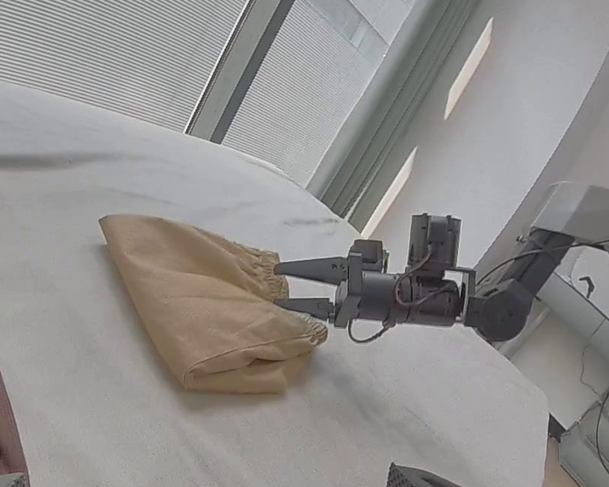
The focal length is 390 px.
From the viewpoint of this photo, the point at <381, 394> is 0.51 meters away.
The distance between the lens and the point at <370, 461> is 0.38 meters.
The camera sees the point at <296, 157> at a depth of 1.94 meters.
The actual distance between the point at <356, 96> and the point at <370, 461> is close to 1.91 meters.
